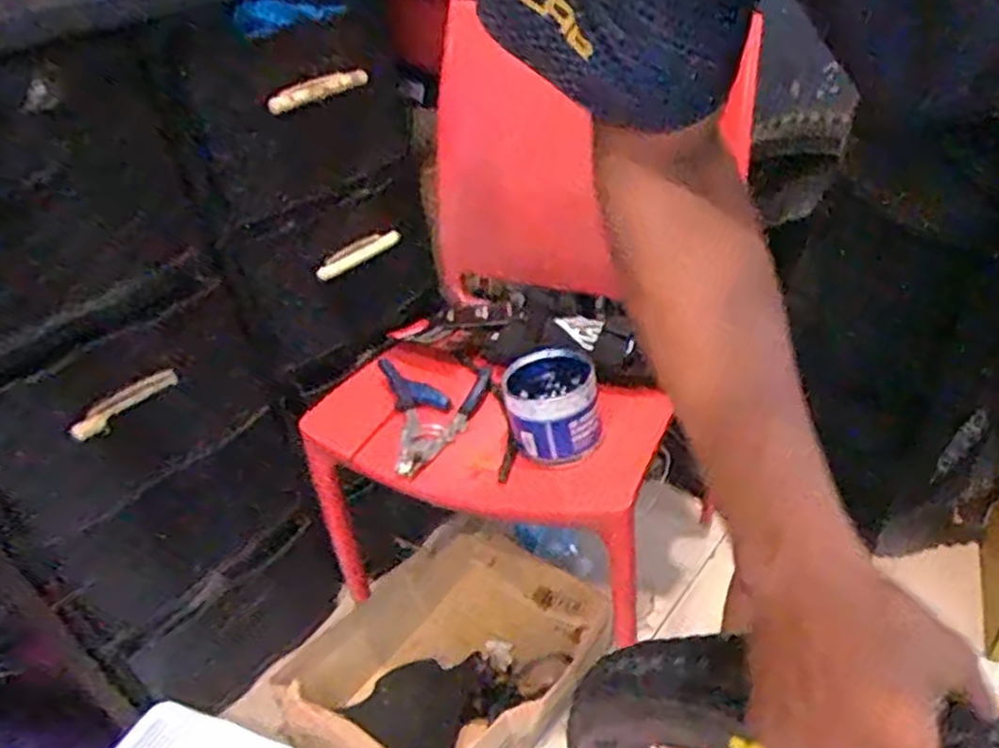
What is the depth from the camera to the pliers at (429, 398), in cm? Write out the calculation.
Edge pixels: (399, 369), (399, 475)
True size across the view ≈ 12.7 cm
Apparent size = 475 - 369 = 106 px
Focal length ≈ 750 px
Distance = focal length × true size / apparent size = 750 × 12.7 / 106 = 89.9 cm
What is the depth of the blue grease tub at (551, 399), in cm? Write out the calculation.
Edge pixels: (552, 347), (552, 465)
True size across the view ≈ 13.2 cm
Apparent size = 465 - 347 = 118 px
Distance = focal length × true size / apparent size = 750 × 13.2 / 118 = 83.9 cm
